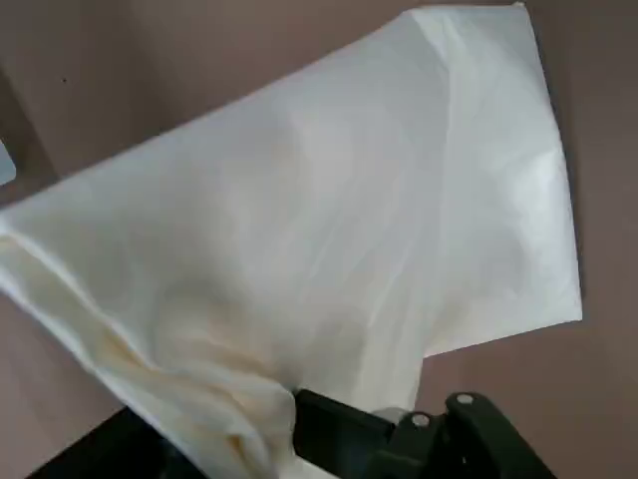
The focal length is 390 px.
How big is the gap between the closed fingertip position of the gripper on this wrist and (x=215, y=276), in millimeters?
60

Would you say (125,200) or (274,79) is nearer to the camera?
(125,200)

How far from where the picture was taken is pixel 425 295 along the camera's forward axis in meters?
0.302

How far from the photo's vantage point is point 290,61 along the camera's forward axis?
0.317 metres

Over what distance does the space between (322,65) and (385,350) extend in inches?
7.80

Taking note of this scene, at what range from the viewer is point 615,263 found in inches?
12.43

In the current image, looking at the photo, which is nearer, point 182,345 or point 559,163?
point 182,345

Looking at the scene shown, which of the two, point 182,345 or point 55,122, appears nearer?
point 182,345

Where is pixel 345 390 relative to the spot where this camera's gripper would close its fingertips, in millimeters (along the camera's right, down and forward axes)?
(21, 20, 38)

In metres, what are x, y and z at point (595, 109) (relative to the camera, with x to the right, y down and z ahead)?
(0.206, -0.099, 0.286)

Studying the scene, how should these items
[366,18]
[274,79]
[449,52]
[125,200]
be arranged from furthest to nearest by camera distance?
[274,79], [366,18], [449,52], [125,200]

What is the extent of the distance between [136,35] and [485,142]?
0.308m

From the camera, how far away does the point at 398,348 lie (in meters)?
0.253

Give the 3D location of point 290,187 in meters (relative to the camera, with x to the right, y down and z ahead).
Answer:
(-0.018, -0.033, 0.236)

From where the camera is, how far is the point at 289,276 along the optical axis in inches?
8.42

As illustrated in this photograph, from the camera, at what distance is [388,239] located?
272mm

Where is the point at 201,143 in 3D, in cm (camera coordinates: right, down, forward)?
(-6.8, -5.7, 22.2)

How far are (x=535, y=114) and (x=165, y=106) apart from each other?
307 millimetres

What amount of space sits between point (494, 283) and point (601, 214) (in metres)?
0.098

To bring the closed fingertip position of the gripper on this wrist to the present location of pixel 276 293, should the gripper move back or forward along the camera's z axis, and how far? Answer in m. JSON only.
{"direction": "forward", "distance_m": 0.045}

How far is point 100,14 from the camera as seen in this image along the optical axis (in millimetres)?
335

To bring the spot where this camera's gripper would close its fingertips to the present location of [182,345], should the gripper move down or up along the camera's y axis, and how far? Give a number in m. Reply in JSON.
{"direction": "up", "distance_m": 0.020}

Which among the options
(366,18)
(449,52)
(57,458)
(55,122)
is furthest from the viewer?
(55,122)

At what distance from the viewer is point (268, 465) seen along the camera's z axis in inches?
3.89

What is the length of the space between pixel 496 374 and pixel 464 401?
0.306m

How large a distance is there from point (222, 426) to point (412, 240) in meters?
0.213

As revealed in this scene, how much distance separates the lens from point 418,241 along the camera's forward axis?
0.956 feet
